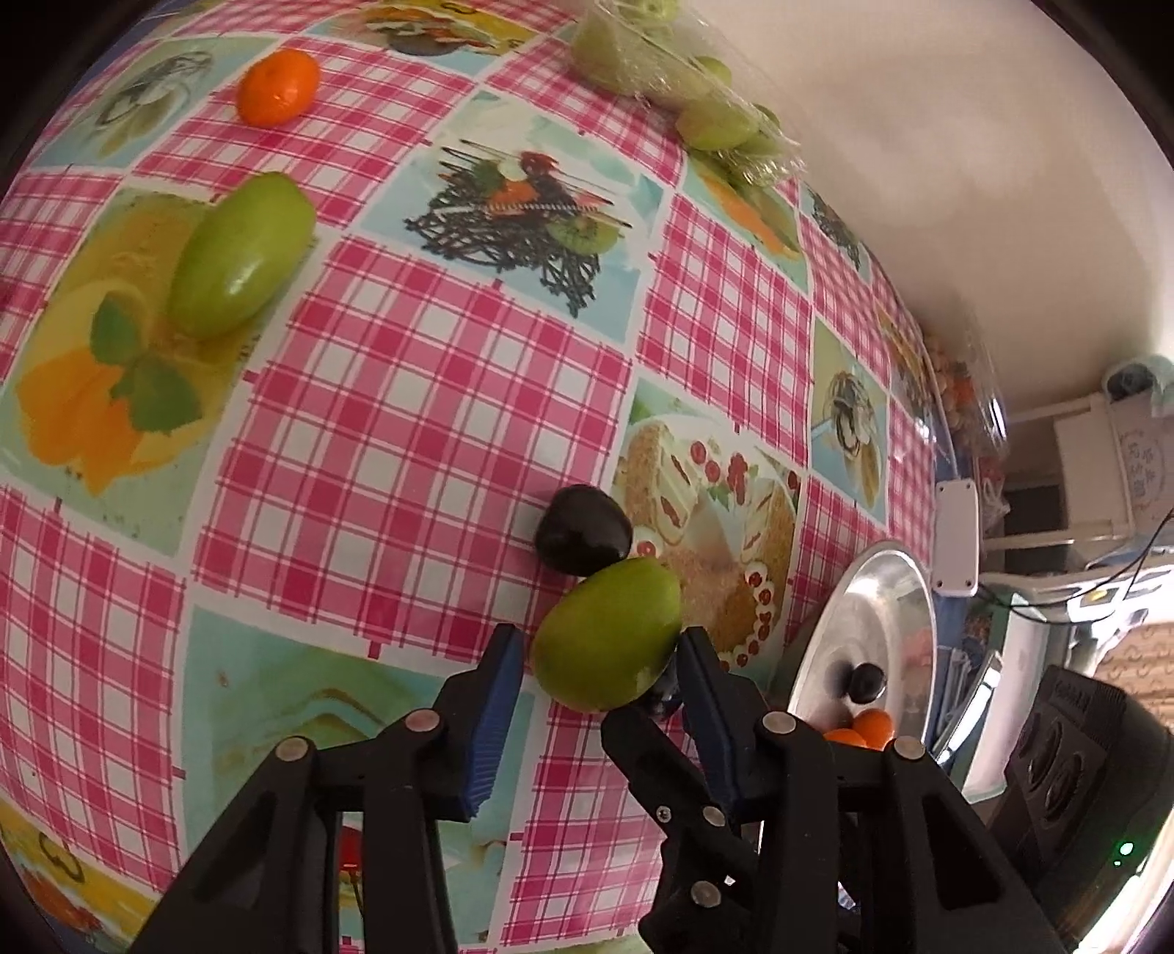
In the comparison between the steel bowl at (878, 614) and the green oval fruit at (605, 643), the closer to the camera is the green oval fruit.
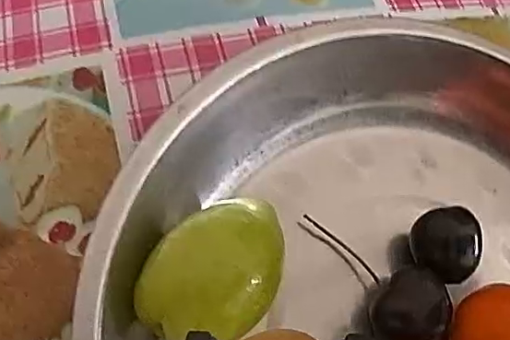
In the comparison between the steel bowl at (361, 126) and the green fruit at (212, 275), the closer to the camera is the green fruit.
